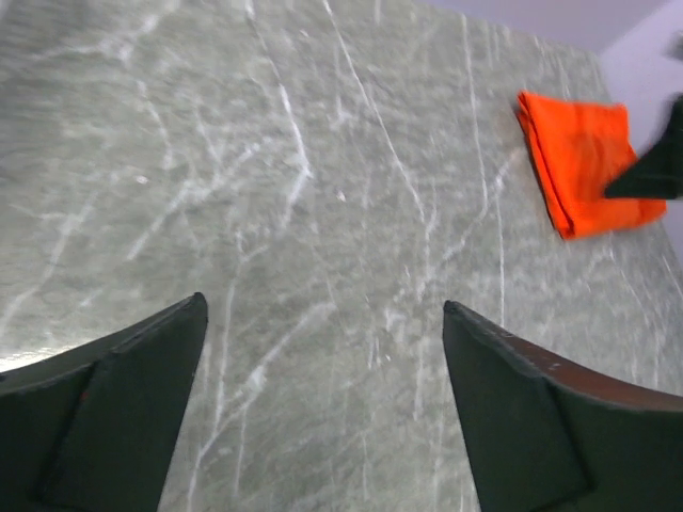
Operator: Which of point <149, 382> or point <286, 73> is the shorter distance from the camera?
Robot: point <149, 382>
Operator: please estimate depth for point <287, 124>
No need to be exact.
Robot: around 406 mm
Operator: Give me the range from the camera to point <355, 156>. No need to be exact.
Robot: around 432 mm
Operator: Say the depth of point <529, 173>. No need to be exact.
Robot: around 560 mm
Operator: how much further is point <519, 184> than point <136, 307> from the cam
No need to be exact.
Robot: around 243 mm
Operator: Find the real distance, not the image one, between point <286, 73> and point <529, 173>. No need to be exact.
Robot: around 347 mm
